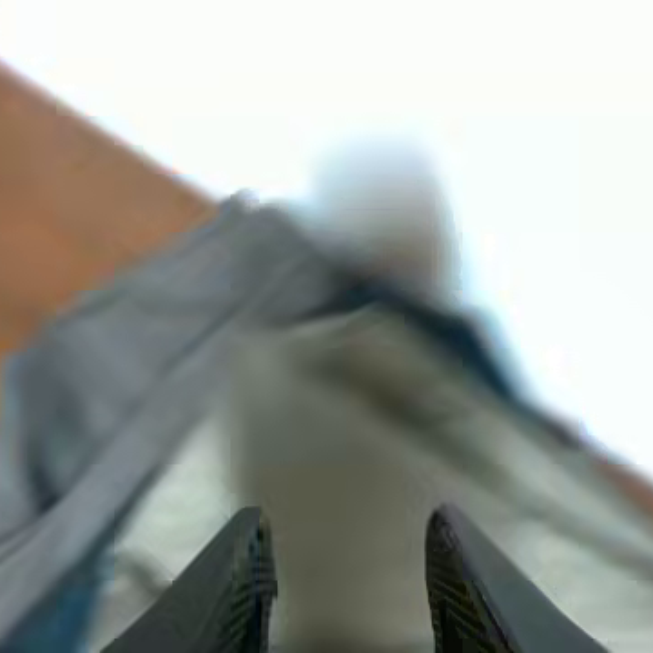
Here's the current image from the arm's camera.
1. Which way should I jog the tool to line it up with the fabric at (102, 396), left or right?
Going by the photo, left.
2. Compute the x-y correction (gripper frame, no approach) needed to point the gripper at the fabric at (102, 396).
Move the gripper 0.120 meters left and 0.083 meters down.
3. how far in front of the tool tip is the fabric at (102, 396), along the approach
Something like 0.170 meters.
